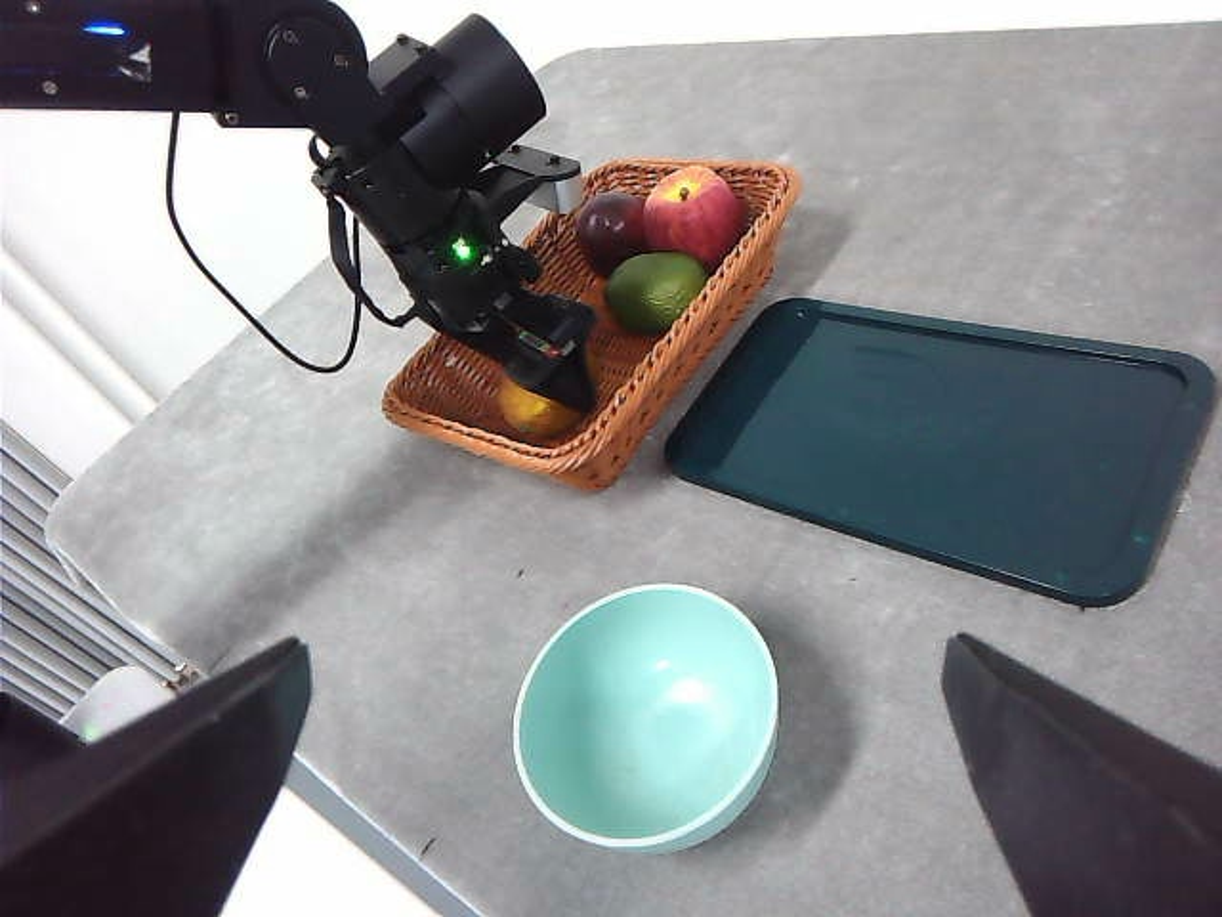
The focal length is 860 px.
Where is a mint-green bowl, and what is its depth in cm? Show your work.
Location: (650, 717)
Edges: (645, 585), (645, 851)
Apparent size = 851 - 585 = 266 px
Physical size ≈ 12.0 cm
Distance from the camera = focal length · physical size / apparent size = 860 · 12.0 / 266 = 38.8 cm
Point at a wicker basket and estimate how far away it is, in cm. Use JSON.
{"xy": [615, 436], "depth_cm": 51.6}
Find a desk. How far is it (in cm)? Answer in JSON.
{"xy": [917, 709], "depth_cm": 38.8}
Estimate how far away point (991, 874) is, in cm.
33.6
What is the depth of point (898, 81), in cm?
73.8
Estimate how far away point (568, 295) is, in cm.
65.9
